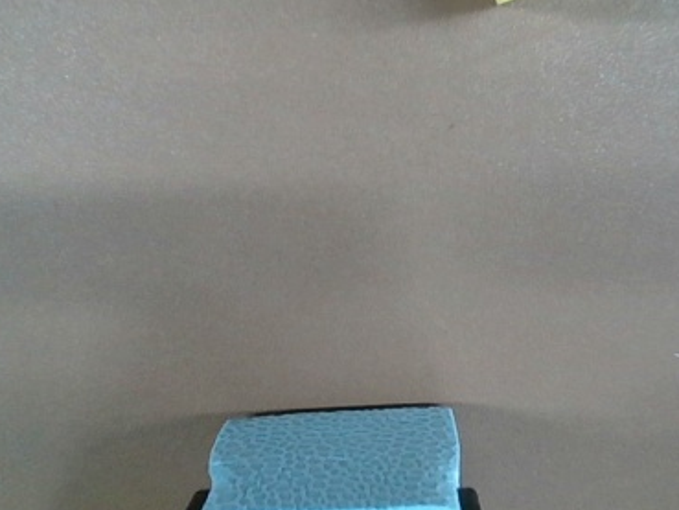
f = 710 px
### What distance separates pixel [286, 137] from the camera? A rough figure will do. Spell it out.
one hundred eighty-seven millimetres

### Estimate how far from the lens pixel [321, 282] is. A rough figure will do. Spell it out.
one hundred ninety-two millimetres

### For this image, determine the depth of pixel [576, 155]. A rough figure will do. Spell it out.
one hundred eighty-three millimetres

